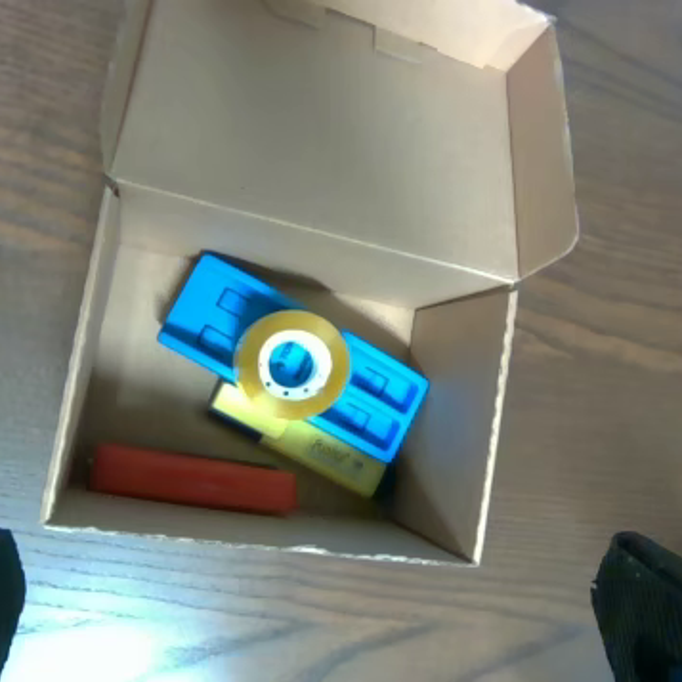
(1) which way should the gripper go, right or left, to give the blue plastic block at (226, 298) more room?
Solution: right
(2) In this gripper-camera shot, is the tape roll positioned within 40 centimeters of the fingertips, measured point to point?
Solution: yes
